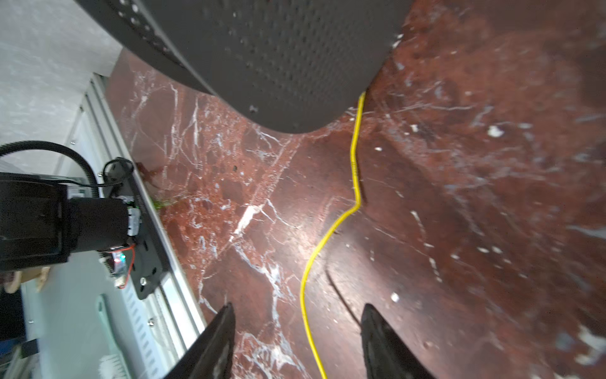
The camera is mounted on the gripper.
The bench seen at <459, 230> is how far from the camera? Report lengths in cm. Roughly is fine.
13cm
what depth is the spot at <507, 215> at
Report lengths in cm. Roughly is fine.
12cm
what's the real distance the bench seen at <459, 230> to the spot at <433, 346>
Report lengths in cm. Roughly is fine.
7cm
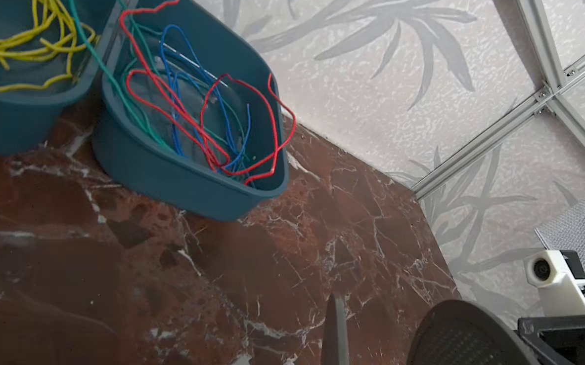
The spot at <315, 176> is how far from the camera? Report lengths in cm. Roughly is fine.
53cm
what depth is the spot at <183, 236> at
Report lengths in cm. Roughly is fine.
31cm
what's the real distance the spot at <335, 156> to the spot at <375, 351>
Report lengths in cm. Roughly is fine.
34cm
